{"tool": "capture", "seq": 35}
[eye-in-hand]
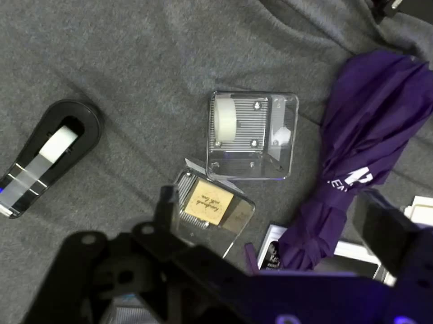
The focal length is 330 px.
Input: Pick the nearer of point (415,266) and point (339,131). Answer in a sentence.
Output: It looks like point (415,266) is nearer.
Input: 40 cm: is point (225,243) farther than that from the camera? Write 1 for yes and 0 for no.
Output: 1
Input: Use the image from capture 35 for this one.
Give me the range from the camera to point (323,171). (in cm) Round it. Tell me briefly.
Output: Around 44 cm.
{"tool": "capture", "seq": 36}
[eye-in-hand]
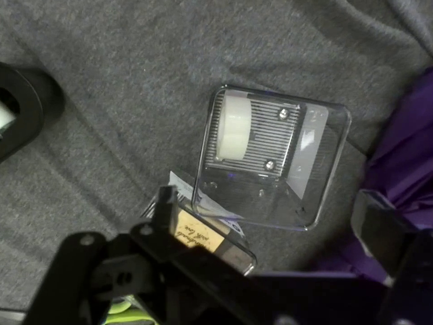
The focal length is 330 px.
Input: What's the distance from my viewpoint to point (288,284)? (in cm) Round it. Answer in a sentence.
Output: I'd estimate 9 cm.
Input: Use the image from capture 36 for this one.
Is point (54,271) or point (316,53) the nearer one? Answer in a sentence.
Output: Point (54,271) is nearer the lens.
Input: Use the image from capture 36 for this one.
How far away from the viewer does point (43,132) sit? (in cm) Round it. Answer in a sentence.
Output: Its depth is about 31 cm.
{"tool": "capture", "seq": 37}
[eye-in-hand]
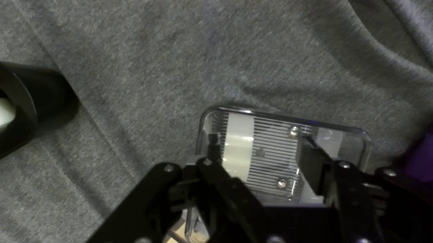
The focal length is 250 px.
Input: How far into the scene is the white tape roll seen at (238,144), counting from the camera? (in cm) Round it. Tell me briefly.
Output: 20 cm or so.
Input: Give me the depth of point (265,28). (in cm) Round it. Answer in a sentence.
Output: The depth is 20 cm.
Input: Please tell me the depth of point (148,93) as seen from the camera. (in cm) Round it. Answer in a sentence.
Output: Its depth is about 22 cm.
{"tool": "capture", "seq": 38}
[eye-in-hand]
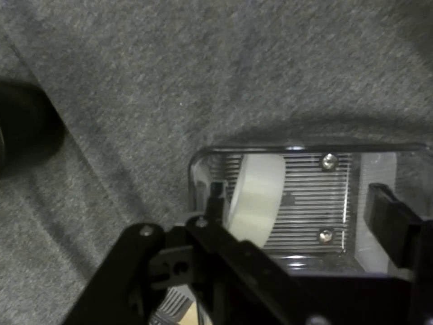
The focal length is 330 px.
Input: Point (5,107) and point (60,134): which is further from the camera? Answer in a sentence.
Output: I think point (60,134).
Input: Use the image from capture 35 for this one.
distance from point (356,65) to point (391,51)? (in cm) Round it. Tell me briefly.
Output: Roughly 7 cm in a straight line.
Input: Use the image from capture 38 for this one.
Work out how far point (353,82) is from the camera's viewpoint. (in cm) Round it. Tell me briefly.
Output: Around 19 cm.
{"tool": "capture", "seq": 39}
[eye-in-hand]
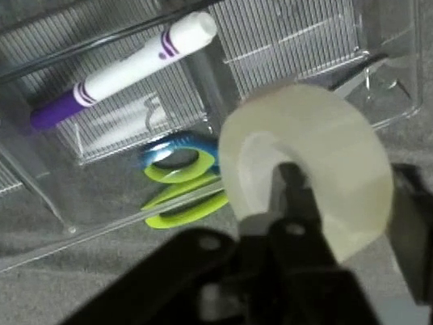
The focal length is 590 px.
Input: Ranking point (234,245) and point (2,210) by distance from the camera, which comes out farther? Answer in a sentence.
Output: My answer is point (2,210).
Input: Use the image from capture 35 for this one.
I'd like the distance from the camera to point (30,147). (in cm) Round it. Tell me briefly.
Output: Approximately 38 cm.
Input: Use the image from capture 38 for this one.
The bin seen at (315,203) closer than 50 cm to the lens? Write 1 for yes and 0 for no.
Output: 1
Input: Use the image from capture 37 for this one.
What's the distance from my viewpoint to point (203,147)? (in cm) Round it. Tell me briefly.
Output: Depth: 22 cm.
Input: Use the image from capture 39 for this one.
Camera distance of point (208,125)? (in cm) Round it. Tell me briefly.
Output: 40 cm.
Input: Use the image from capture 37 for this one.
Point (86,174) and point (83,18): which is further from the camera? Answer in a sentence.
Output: The more distant is point (86,174).
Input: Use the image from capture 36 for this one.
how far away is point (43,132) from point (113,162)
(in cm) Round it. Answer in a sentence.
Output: I'd say 7 cm.
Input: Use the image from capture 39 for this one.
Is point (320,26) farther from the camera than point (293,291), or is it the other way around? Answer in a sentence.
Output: Point (320,26) is farther.
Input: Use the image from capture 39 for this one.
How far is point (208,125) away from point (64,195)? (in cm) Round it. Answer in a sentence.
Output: I'd say 11 cm.
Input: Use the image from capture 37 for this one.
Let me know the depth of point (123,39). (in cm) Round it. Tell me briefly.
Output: Roughly 21 cm.
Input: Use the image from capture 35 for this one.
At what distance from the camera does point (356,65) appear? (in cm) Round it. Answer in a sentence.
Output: It's 39 cm away.
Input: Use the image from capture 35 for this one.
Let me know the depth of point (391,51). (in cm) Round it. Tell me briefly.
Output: About 42 cm from the camera.
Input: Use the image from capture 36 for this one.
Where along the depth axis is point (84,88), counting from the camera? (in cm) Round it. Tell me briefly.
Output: Estimated at 29 cm.
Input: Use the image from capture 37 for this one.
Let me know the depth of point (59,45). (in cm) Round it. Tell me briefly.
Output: Around 21 cm.
